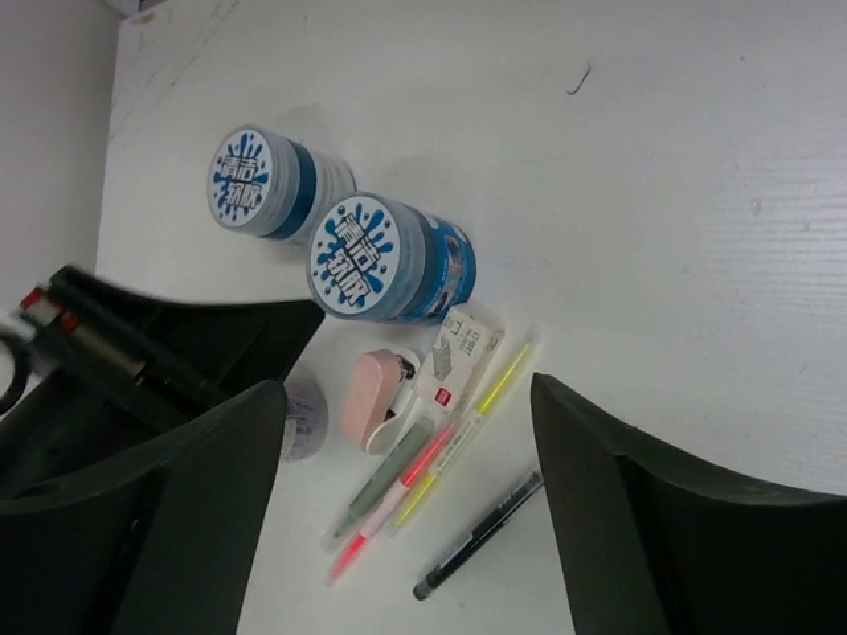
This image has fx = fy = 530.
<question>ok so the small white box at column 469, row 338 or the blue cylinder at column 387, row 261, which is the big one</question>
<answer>The blue cylinder.</answer>
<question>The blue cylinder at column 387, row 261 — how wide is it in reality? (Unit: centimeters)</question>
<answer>Roughly 5.8cm.</answer>
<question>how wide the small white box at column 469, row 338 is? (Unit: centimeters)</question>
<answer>Roughly 3.2cm.</answer>
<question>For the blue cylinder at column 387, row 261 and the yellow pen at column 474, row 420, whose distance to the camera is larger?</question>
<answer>The yellow pen.</answer>
